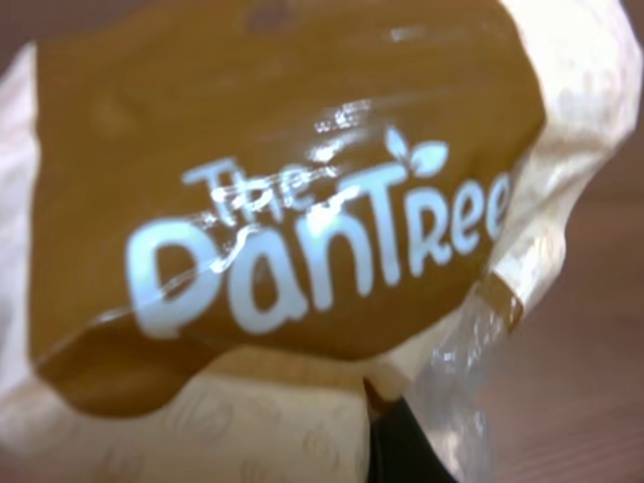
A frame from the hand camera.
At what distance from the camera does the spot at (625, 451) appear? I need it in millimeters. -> 394 mm.
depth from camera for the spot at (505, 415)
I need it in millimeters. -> Approximately 411 mm.
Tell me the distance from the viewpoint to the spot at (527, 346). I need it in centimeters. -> I'd estimate 44.7 cm.
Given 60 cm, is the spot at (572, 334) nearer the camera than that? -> Yes.
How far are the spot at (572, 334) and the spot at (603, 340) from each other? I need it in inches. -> My estimate is 1.4 in.
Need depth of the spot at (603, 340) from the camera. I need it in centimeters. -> The camera is 45.2 cm from the spot at (603, 340).
